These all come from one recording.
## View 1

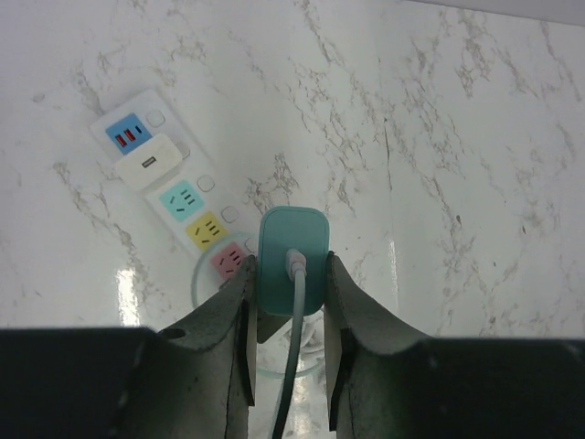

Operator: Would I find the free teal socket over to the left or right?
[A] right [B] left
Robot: B
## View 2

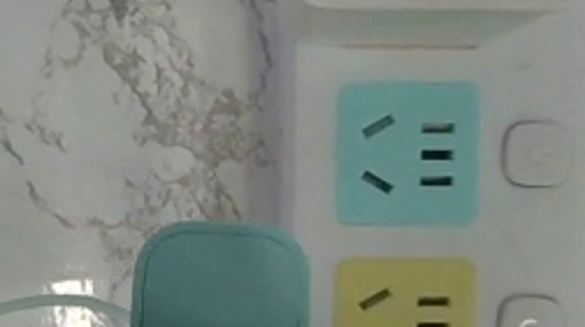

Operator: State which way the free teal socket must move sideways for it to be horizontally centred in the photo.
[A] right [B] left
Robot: B
